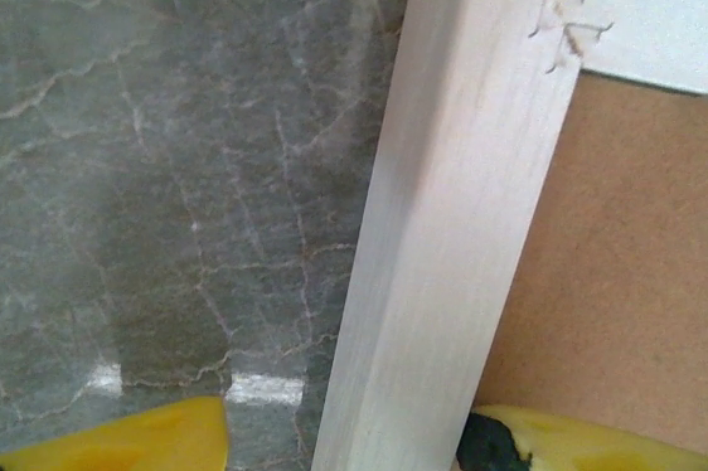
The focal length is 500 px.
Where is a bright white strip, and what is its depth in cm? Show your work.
Location: (253, 391)
Edge pixels: (231, 388), (302, 392)
Size in the image = sqrt((302 - 231)^2 + (392 - 388)^2) = 71 px
Actual size: about 1.5 cm
Depth = focal length * actual size / size in the image = 500 * 1.5 / 71 = 10.6 cm
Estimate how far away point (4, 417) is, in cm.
9.6
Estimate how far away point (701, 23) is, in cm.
7.1
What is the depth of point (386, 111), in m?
0.09
